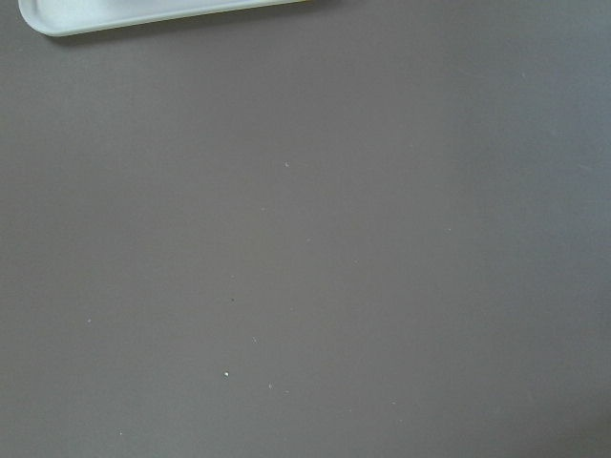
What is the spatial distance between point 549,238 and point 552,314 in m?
0.062

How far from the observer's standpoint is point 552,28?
14.52 inches

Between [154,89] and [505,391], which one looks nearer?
[505,391]

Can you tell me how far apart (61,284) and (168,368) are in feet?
0.386

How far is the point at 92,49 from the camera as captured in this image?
39.0 centimetres

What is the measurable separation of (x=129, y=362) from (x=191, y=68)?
0.257m

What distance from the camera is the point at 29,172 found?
38.8 centimetres

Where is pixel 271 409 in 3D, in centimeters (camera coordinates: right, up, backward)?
(-2.8, -14.7, -36.5)

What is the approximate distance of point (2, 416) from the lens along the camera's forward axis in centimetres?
37.7

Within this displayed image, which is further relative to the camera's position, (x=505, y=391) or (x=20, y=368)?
(x=20, y=368)

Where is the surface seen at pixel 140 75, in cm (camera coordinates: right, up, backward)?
(-14.4, 13.6, -38.7)

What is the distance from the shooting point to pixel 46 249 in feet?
1.256

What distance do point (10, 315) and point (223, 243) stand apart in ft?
0.641

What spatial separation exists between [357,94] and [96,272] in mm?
268

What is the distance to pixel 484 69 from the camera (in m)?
0.370

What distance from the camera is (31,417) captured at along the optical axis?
1.233 feet

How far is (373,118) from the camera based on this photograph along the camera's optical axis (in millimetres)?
373

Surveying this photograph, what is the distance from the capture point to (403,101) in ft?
1.222

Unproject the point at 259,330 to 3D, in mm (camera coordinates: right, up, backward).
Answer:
(-39, -82, -369)

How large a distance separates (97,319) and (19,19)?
27.7 cm
